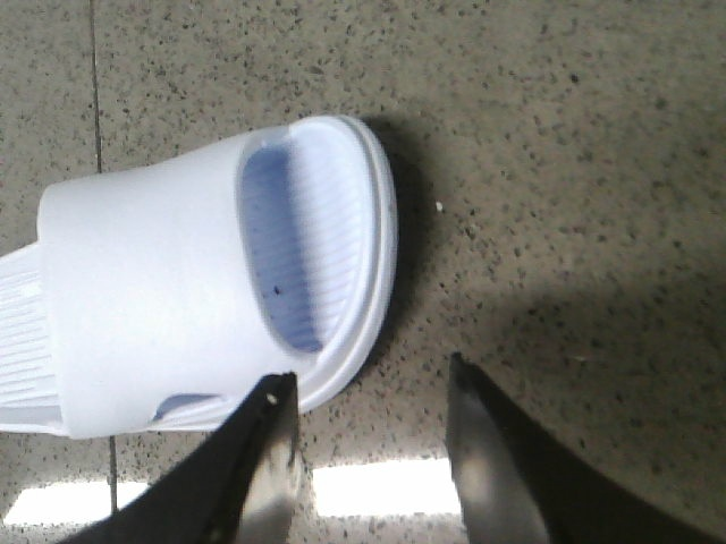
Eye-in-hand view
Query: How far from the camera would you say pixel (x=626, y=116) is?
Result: Approximately 17.8 cm
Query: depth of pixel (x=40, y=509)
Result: Approximately 26.0 cm
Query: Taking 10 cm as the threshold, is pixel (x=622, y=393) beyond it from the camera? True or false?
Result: True
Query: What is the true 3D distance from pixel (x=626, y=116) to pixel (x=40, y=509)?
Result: Approximately 29.5 cm
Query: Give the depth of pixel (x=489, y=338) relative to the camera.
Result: Approximately 18.5 cm
